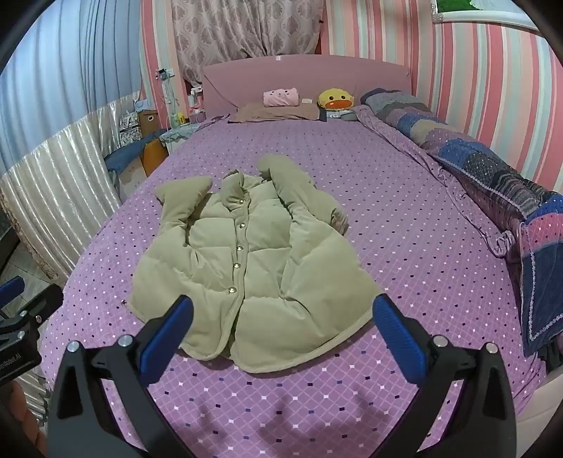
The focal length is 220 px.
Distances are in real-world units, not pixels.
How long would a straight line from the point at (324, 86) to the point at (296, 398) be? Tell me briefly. Roughly 2018 millimetres in a straight line.
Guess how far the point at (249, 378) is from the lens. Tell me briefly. Around 309 millimetres.
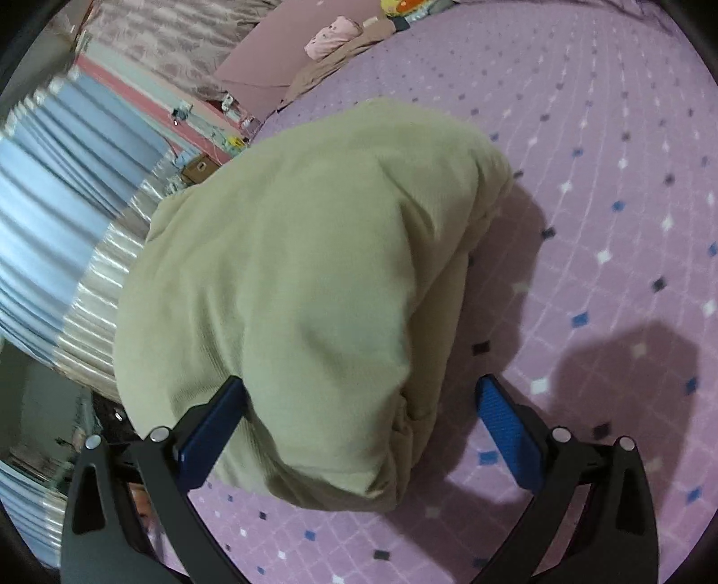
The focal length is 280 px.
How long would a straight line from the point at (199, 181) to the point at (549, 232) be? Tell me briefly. Roughly 2253 millimetres in a straight line.
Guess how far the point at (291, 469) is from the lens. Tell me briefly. Around 89 millimetres.
